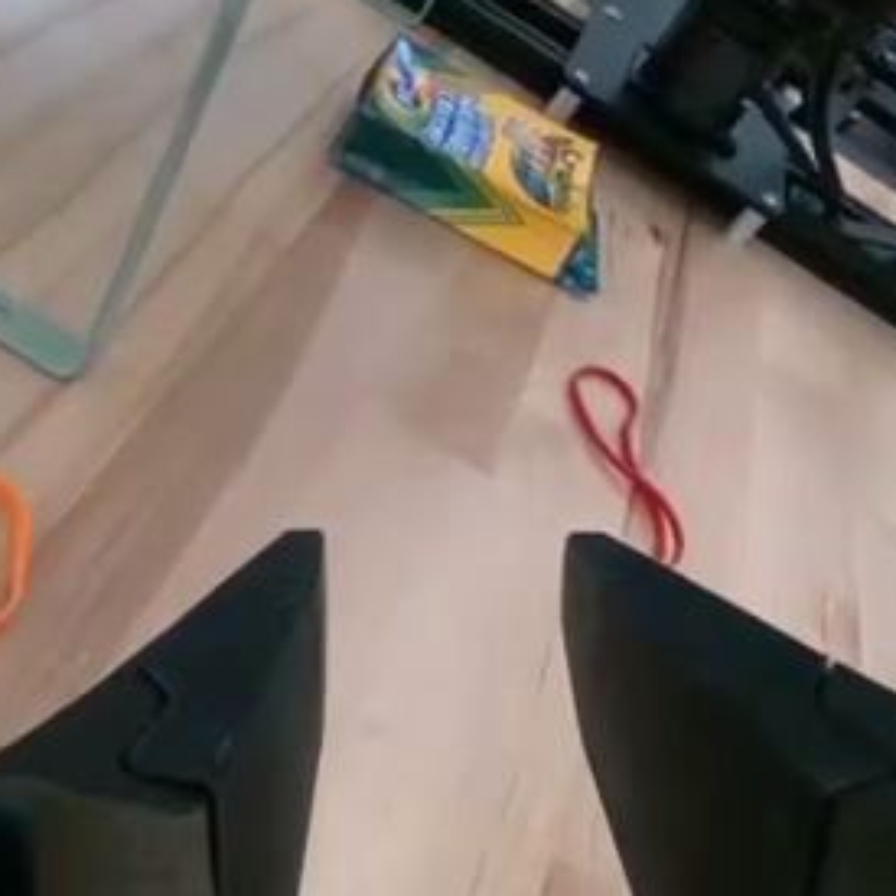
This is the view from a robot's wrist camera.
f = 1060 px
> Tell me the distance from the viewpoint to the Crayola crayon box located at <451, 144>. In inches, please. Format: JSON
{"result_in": 15.8}
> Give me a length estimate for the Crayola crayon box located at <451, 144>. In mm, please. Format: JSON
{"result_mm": 102}
